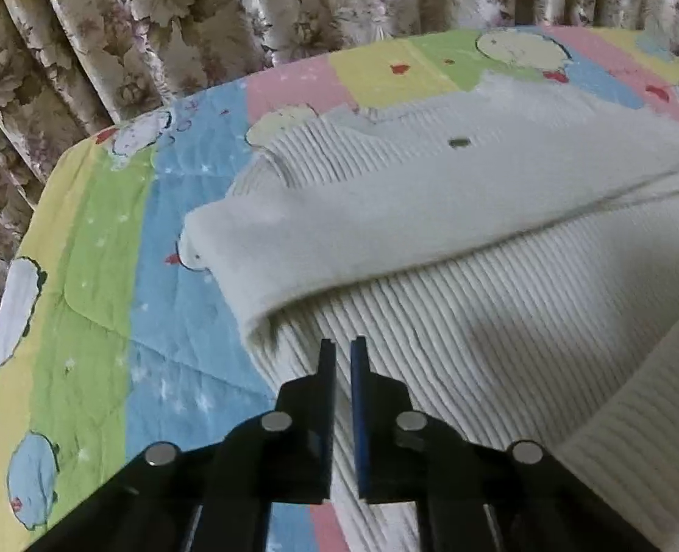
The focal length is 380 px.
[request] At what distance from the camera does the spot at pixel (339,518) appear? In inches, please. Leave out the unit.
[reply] 5.9
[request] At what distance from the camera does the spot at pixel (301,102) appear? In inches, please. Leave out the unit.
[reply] 15.1
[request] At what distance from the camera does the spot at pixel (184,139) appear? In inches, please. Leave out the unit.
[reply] 15.1
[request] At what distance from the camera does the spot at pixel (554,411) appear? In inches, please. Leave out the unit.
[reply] 6.4
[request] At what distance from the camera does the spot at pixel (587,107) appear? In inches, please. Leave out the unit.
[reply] 11.5
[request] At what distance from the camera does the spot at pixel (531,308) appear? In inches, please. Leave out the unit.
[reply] 7.8
